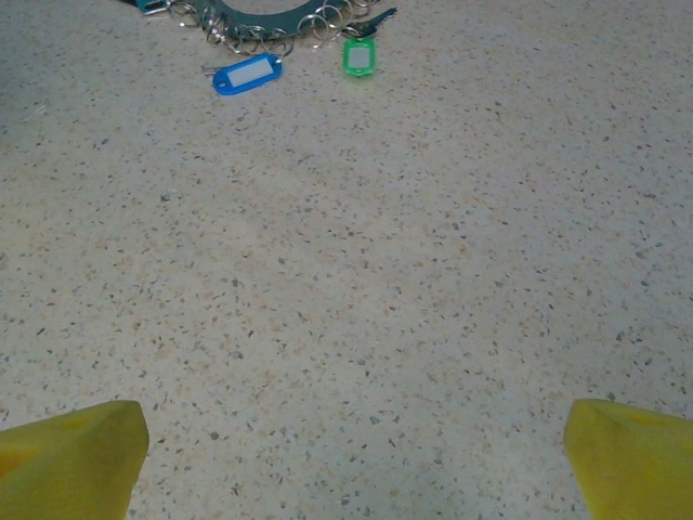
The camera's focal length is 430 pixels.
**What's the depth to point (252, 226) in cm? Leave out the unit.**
23.6

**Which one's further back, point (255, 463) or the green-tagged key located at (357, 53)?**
green-tagged key located at (357, 53)

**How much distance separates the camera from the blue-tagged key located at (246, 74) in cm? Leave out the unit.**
29.0

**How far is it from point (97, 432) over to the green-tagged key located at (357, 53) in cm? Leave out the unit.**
29.2

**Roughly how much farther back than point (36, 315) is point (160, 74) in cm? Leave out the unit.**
8.4

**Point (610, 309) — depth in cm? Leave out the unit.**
21.5

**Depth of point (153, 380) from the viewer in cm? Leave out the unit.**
19.6

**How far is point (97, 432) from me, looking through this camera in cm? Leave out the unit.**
7.8

